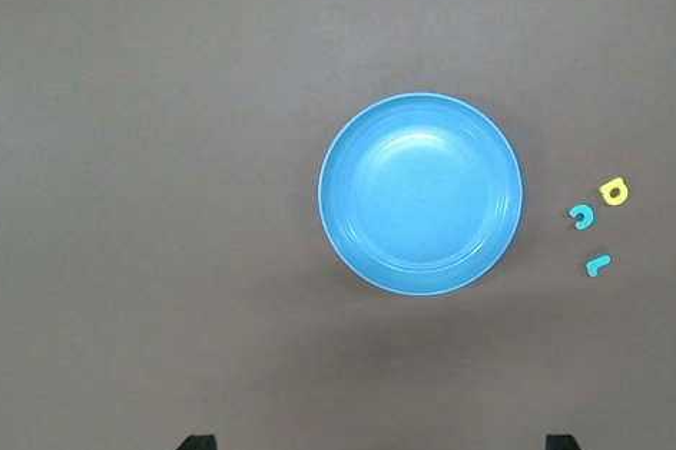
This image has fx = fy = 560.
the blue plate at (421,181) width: 197 mm
